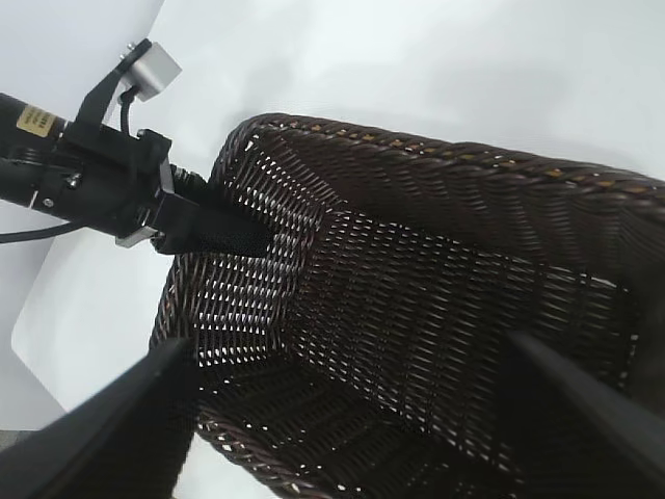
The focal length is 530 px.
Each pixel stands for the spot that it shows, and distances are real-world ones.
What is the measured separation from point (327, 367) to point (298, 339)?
0.104ft

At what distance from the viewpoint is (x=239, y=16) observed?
0.607 metres

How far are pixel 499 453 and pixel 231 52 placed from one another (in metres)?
0.486

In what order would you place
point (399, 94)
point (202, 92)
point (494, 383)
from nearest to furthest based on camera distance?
point (494, 383), point (399, 94), point (202, 92)

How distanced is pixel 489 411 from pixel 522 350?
20.0 centimetres

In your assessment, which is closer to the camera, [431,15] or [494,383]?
[494,383]

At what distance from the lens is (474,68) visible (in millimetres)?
393

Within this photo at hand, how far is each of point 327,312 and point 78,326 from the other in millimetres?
328

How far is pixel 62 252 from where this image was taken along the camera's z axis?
2.057 feet

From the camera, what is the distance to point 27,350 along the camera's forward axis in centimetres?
59.5

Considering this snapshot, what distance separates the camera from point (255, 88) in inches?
21.29

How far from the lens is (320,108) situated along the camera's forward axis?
469 millimetres

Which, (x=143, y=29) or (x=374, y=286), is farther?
(x=143, y=29)

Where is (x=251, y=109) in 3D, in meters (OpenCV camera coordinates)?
(-0.084, -0.128, 0.533)

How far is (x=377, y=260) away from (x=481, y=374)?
104 millimetres

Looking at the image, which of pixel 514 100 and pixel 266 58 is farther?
pixel 266 58

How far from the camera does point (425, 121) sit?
399 millimetres

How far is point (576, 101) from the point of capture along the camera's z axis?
0.343 m

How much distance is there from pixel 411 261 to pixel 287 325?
10.0 cm

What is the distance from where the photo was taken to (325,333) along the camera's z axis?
361 millimetres

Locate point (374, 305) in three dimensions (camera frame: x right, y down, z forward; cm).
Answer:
(2.6, 4.5, 35.2)

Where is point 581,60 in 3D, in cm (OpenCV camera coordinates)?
(16.0, -11.6, 35.1)

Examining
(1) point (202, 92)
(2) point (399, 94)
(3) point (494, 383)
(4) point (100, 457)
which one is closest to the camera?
(4) point (100, 457)
